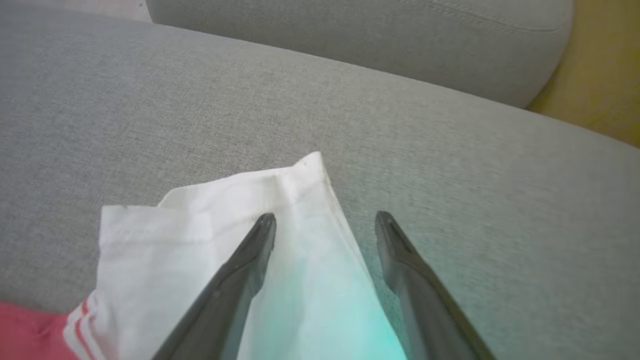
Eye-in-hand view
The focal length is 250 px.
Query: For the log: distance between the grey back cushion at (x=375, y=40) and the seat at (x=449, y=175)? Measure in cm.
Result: Around 22.5cm.
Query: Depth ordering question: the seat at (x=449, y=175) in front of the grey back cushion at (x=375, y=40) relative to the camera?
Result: Yes.
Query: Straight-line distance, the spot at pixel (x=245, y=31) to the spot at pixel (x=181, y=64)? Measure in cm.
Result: Around 19.1cm.
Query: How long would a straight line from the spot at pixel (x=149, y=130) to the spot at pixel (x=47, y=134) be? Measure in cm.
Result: Around 6.3cm.
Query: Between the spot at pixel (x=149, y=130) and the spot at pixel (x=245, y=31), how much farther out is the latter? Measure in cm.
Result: Around 16.9cm.
